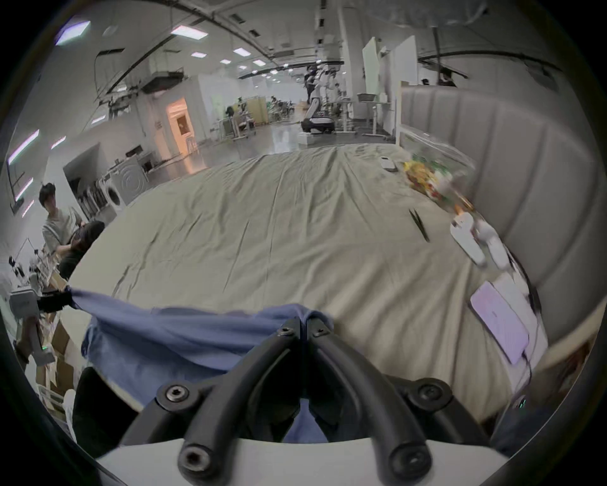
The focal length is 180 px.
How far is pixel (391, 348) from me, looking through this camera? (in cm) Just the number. 19.4
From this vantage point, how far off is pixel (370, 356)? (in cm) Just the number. 19.3
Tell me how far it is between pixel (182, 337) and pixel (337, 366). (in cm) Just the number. 21.6
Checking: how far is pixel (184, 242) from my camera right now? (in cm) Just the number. 43.2
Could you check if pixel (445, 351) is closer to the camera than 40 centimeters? Yes.
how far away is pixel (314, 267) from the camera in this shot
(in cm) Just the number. 31.6
